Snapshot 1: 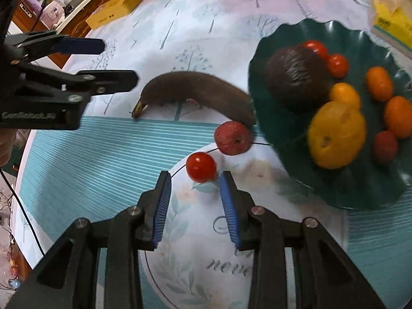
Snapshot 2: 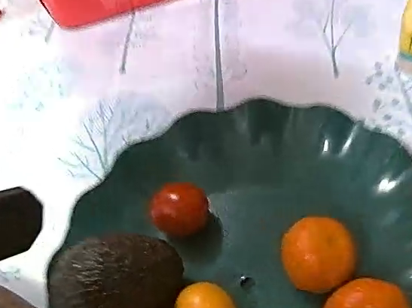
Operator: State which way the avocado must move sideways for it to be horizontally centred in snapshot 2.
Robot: right
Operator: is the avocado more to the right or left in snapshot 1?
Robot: right
